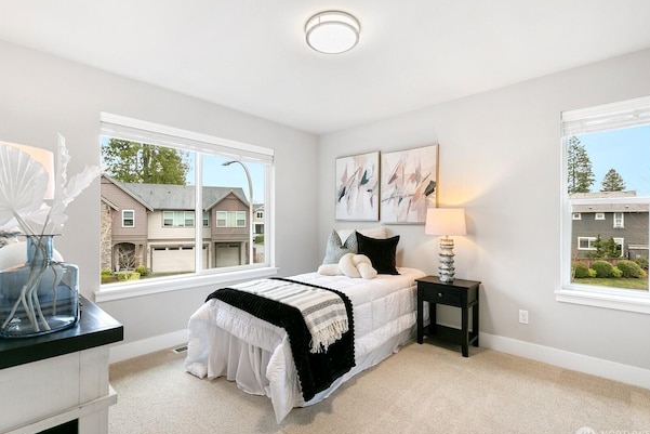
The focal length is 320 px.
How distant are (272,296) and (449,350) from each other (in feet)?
5.93

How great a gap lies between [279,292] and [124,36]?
2.08 meters

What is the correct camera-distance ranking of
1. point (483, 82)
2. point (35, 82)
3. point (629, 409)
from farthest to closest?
point (483, 82) → point (35, 82) → point (629, 409)

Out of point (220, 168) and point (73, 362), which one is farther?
point (220, 168)

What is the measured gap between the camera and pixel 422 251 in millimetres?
3483

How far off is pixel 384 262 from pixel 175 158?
7.89 ft

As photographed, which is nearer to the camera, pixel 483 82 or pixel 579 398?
pixel 579 398

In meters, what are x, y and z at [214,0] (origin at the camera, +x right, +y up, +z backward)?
(-0.63, 1.24, -1.84)

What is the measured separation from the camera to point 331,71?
8.72 ft

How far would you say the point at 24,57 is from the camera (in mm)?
2346

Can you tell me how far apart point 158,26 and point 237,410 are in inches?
99.4

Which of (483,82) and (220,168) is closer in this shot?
(483,82)

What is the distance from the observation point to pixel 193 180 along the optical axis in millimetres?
3385

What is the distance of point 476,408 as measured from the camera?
2.01m

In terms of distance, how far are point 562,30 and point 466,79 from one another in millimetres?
772

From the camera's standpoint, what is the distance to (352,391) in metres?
2.23

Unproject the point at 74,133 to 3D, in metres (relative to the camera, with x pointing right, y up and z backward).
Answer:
(-2.00, 0.66, -2.55)

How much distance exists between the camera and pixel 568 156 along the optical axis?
106 inches

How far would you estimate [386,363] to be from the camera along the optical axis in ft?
8.80

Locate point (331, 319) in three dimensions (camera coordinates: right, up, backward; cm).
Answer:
(5, -71, -217)

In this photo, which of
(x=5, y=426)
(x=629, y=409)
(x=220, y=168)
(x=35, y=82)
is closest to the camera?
(x=5, y=426)

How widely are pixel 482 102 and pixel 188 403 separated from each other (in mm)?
3526

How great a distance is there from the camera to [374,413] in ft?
6.43
